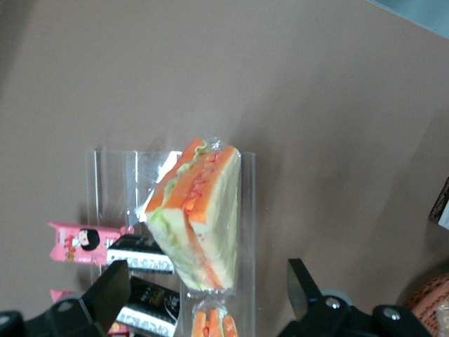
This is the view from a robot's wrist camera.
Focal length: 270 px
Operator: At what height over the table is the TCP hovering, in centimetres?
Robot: 27 cm.
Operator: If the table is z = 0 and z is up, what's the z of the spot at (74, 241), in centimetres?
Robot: 7 cm.
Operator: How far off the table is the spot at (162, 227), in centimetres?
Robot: 24 cm.
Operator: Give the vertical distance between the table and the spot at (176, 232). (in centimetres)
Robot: 24 cm.
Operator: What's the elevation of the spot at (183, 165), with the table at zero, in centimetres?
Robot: 20 cm.
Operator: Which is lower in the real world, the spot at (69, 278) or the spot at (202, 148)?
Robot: The spot at (69, 278).
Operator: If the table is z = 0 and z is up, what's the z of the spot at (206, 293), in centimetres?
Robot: 15 cm.
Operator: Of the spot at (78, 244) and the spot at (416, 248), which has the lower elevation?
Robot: The spot at (416, 248).
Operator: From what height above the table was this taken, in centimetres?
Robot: 42 cm.
